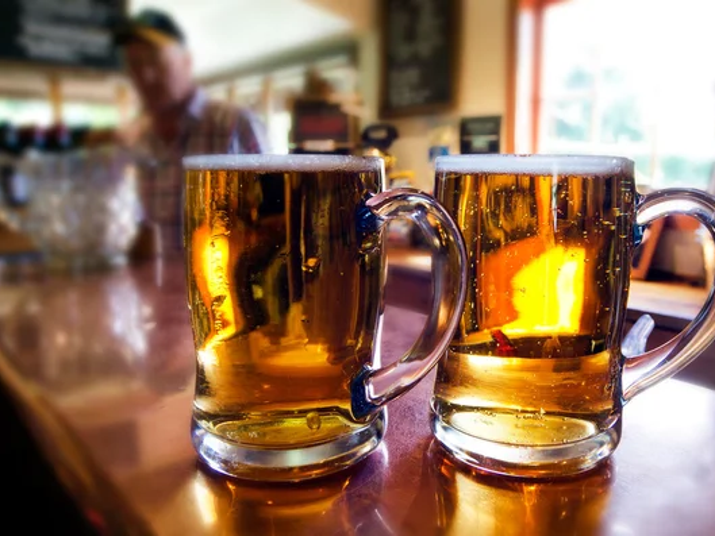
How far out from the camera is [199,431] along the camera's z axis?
0.38 metres

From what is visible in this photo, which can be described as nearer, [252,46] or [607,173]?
[607,173]

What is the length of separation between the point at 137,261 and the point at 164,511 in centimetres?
116

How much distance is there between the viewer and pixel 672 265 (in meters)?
0.67

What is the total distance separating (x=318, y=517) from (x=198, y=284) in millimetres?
154

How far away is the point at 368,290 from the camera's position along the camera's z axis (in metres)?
0.38

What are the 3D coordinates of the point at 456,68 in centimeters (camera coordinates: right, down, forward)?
(17, -35, 109)

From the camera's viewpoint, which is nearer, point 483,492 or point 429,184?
point 483,492

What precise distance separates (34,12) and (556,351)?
10.6 ft

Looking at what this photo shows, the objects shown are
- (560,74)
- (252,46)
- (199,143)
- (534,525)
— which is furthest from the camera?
(252,46)

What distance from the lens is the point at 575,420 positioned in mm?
361

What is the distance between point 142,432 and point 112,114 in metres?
2.54

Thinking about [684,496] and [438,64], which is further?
[438,64]

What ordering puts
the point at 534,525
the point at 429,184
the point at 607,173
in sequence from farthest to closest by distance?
the point at 429,184
the point at 607,173
the point at 534,525

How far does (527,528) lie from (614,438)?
0.11 m

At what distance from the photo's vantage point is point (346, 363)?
0.37m

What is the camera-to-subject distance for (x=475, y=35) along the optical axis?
1.11 m

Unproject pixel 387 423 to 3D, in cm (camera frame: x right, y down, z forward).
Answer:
(2, 11, 43)

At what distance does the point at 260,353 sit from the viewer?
1.17 feet

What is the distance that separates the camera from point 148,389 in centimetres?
52

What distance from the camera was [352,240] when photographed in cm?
36

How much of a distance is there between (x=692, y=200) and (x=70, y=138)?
99.6 inches

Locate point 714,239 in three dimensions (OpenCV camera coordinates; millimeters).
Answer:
(218, -17, 372)
